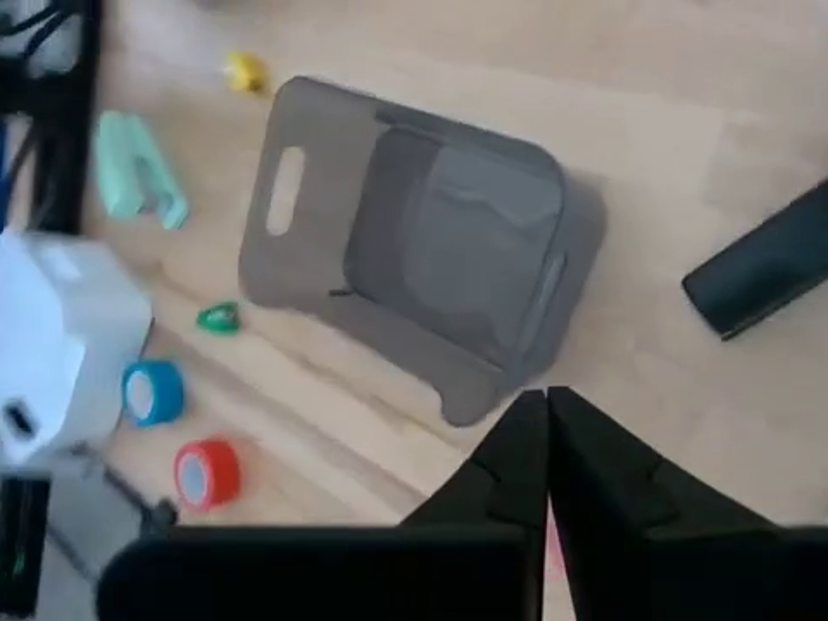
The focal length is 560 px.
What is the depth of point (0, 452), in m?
0.58
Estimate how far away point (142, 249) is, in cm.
54.3
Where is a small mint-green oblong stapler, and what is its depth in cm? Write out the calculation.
Pixel: (135, 180)
Edge pixels: (101, 191), (163, 158)
Apparent size = √((163 - 101)² + (191 - 158)²) = 70 px
Physical size ≈ 6.2 cm
Distance from the camera = focal length × physical size / apparent size = 560 × 6.2 / 70 = 49.6 cm
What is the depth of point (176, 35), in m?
0.50
